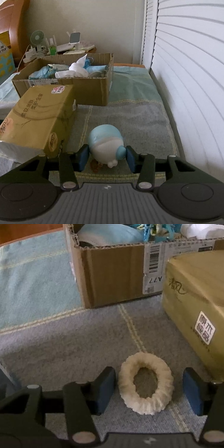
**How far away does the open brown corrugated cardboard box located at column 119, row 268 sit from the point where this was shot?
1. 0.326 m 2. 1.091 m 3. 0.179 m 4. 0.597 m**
3.

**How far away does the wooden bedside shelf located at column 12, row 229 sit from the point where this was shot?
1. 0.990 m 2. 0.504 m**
2.

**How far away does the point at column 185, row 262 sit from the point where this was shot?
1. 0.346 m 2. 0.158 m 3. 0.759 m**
2.

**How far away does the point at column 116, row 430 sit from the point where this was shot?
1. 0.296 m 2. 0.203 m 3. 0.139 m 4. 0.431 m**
3.

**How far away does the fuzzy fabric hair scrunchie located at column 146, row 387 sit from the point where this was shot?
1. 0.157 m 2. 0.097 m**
1.

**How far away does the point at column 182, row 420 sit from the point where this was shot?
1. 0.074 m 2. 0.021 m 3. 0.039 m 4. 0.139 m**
4.

